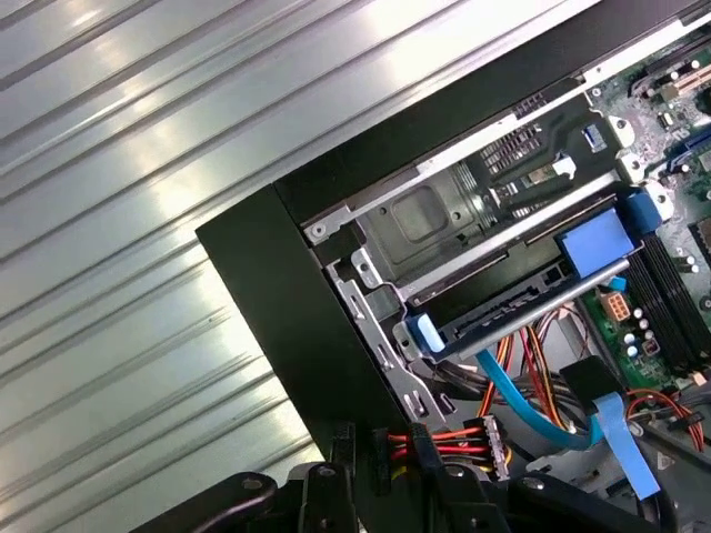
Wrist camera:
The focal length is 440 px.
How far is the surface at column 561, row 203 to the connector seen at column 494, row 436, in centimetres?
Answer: It comes to 10.2 cm.
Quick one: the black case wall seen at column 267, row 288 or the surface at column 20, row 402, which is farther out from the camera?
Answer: The surface at column 20, row 402 is the farther one.
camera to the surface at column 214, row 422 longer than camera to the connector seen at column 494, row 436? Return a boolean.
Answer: true
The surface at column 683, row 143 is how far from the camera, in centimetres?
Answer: Maybe 32.5 cm.
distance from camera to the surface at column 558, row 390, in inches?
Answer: Approximately 11.6 in.
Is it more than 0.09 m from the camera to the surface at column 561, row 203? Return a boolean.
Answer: true
